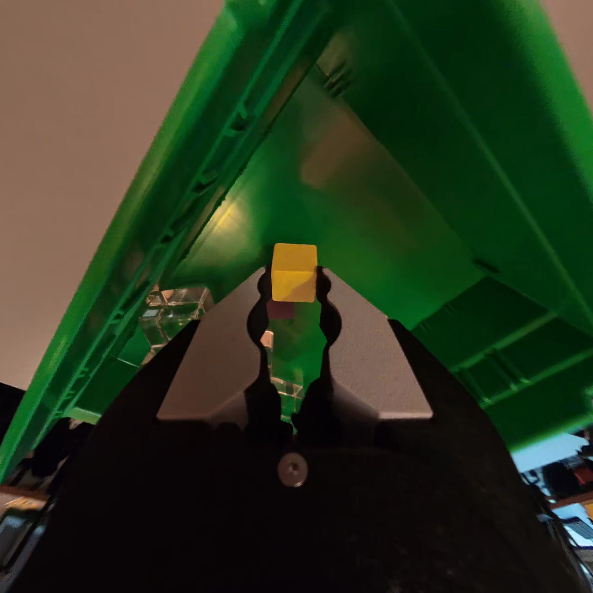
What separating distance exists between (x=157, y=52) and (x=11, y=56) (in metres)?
0.068

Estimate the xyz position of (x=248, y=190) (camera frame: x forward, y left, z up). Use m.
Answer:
(0.153, 0.029, 0.065)

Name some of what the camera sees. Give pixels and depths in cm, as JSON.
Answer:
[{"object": "green bin", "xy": [371, 203], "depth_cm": 16.1}, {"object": "dark purple cube", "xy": [281, 310], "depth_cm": 16.1}, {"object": "yellow cube", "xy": [293, 274], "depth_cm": 13.2}]

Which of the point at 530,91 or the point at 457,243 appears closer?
the point at 530,91

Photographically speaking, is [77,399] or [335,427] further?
[77,399]

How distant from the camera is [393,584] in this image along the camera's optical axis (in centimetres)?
3.7

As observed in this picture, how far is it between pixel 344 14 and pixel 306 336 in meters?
0.191

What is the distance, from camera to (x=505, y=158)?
0.252 ft

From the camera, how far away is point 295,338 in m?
0.224

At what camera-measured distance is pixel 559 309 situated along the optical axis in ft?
0.463

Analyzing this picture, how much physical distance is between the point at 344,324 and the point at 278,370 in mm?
170

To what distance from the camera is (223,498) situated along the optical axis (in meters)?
0.046

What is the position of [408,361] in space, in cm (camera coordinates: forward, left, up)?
(7.7, -3.4, -2.0)

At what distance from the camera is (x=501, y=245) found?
0.432 ft

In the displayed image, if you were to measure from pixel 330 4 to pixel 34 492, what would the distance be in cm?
211.9

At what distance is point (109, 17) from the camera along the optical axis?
0.113m

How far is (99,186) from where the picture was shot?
0.151 m

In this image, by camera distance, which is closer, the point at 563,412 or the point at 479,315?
the point at 563,412
